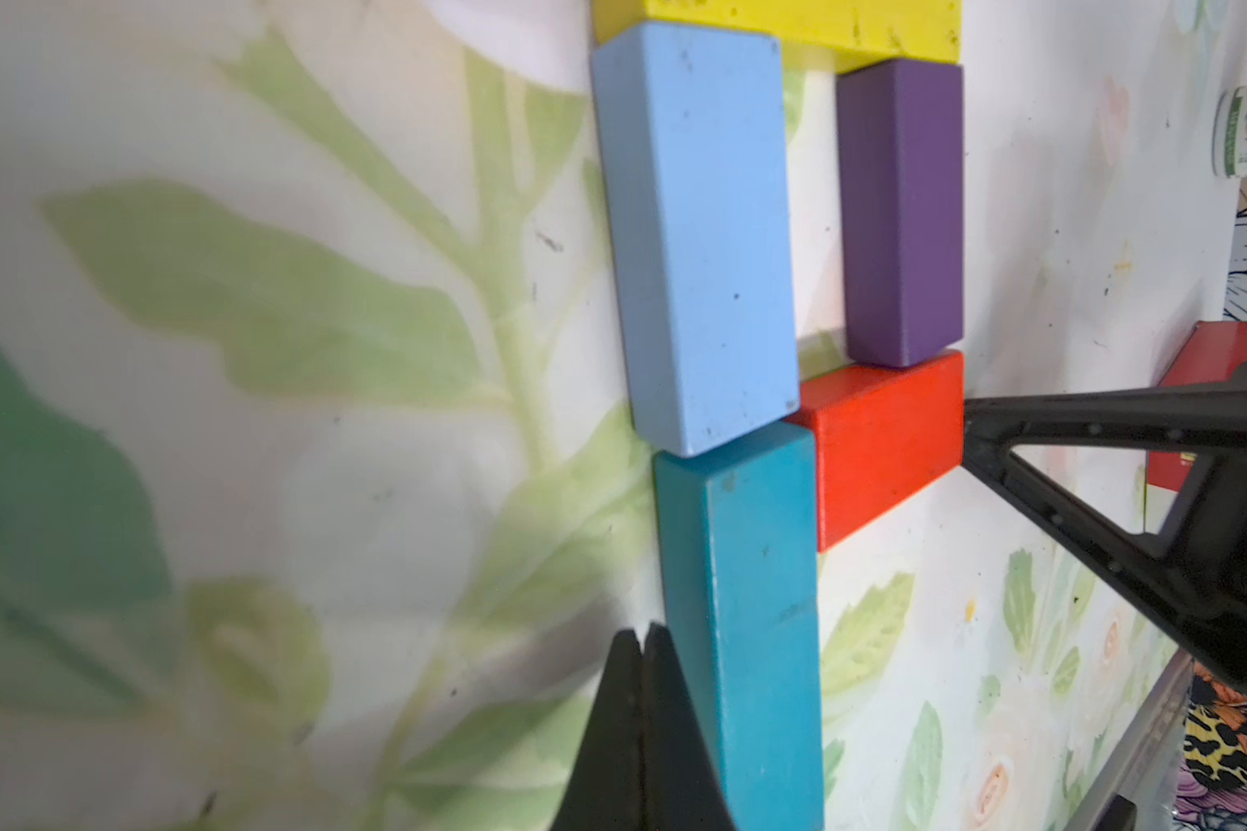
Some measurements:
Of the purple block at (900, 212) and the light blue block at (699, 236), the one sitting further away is the purple block.
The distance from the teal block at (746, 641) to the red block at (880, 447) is 5 cm.
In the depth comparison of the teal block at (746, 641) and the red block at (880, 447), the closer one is the teal block.
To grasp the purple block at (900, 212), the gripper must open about 3 cm.
